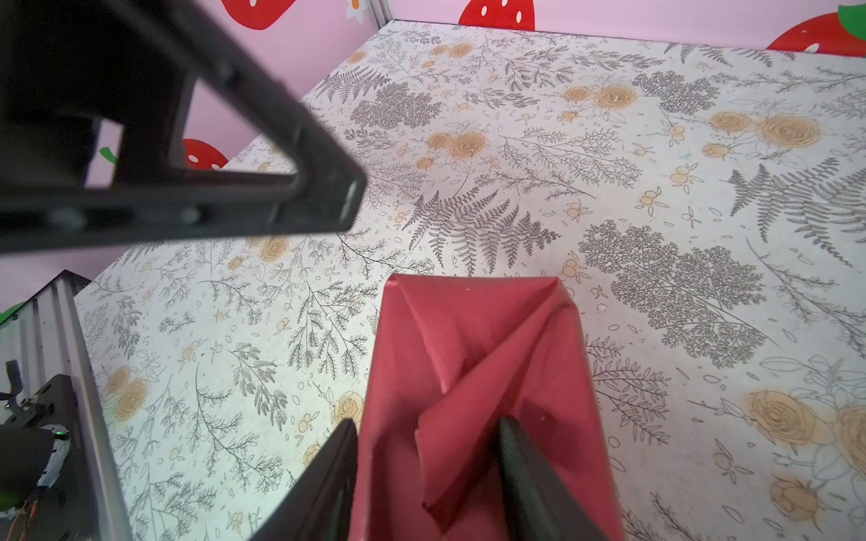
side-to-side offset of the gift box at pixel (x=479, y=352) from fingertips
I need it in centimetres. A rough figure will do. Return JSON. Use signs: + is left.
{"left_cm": -2}
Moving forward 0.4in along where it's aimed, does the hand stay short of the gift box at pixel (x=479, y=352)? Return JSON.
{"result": true}
